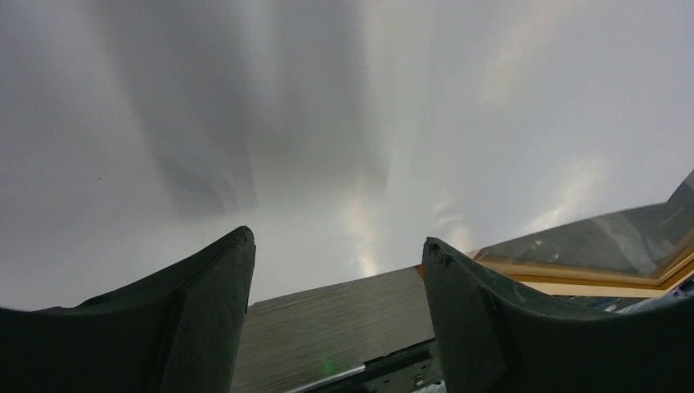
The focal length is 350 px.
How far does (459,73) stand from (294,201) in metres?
0.10

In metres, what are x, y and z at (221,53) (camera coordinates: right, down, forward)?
(-0.042, -0.049, 0.119)

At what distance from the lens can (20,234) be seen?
133 mm

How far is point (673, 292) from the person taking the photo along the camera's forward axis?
0.54 metres

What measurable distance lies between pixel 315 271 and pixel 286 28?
0.14 m

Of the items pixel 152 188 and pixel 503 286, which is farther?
pixel 152 188

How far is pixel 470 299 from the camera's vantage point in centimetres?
9.3

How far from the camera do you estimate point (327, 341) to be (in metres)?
0.27

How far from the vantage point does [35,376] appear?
4.7cm

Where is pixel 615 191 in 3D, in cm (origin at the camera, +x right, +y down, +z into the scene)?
(21.6, -0.4, 28.2)

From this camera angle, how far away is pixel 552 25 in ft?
0.53

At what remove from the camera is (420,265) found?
0.804ft

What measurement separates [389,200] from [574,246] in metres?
0.23

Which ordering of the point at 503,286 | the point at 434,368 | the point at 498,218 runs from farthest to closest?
the point at 434,368 > the point at 498,218 > the point at 503,286

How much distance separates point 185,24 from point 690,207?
0.48 meters

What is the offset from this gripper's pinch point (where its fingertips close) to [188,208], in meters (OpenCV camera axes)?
(-0.065, -0.014, 0.002)

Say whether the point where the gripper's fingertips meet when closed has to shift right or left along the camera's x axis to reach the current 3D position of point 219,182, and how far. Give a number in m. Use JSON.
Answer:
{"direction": "left", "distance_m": 0.051}

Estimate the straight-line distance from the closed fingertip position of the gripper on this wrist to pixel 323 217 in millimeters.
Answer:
36

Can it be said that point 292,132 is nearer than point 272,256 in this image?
Yes

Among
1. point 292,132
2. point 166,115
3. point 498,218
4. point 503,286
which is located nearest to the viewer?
point 503,286

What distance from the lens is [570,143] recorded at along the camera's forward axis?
0.22 meters

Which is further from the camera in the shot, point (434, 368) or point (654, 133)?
point (434, 368)

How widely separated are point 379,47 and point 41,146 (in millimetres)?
124

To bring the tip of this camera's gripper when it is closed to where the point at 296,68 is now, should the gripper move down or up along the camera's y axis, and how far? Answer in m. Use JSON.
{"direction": "up", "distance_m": 0.066}

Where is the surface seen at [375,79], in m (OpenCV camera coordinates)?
(0.012, -0.049, 0.145)

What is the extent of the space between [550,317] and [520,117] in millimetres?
155

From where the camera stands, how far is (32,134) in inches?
4.48
